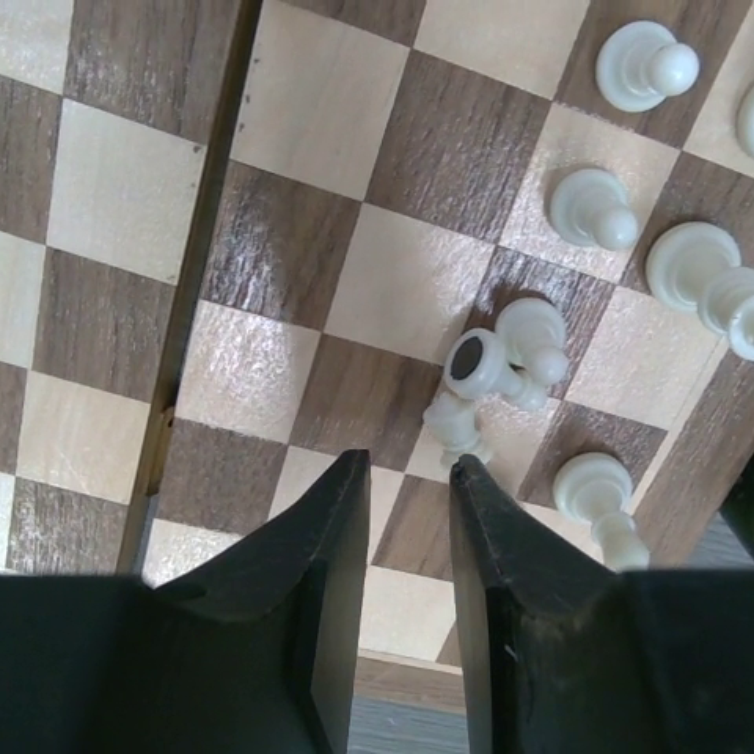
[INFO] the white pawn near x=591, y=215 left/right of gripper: right
